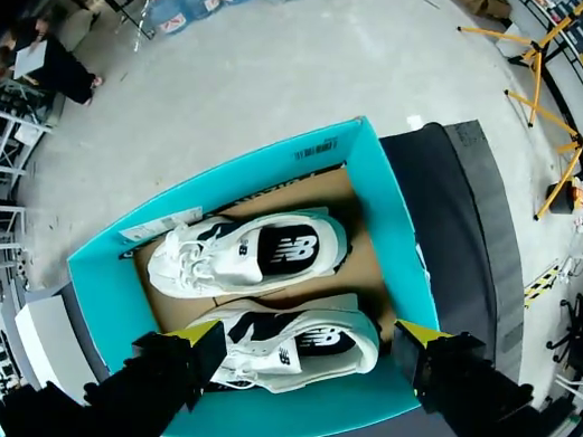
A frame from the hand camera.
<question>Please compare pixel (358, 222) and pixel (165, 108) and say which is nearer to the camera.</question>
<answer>I'd say pixel (358, 222).</answer>
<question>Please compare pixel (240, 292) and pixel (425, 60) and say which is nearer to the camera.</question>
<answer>I'd say pixel (240, 292).</answer>
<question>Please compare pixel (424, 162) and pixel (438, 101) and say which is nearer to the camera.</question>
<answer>I'd say pixel (424, 162).</answer>
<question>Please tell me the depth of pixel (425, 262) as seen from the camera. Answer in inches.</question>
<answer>12.1 inches or so.</answer>
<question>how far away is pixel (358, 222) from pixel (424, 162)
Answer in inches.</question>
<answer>Close to 5.9 inches.</answer>
